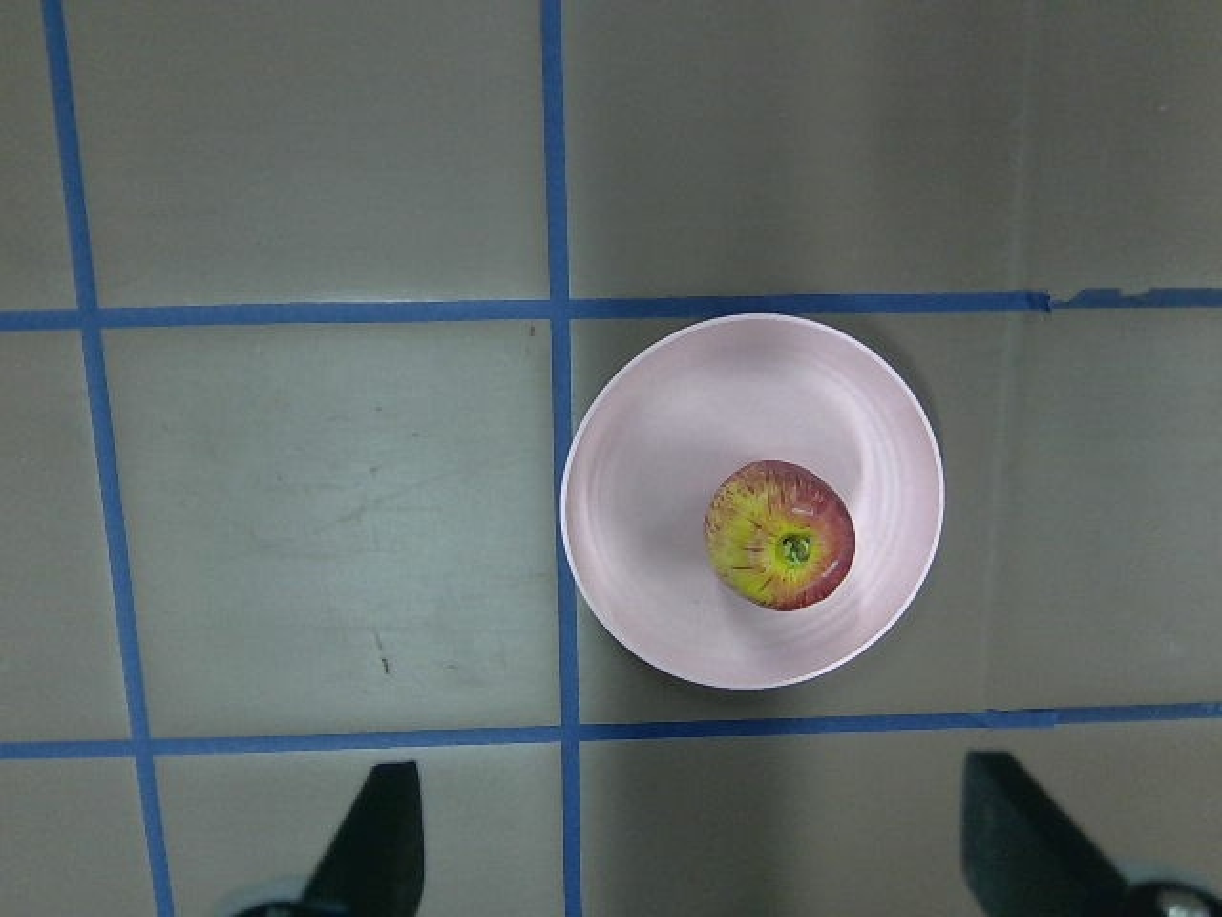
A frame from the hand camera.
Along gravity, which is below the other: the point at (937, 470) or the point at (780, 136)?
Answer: It's the point at (780, 136).
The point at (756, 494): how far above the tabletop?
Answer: It's 5.6 cm up.
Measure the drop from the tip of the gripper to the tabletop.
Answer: The drop is 32.3 cm.
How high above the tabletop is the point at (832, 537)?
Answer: Its height is 6.8 cm.
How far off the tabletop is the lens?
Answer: It's 46.8 cm up.
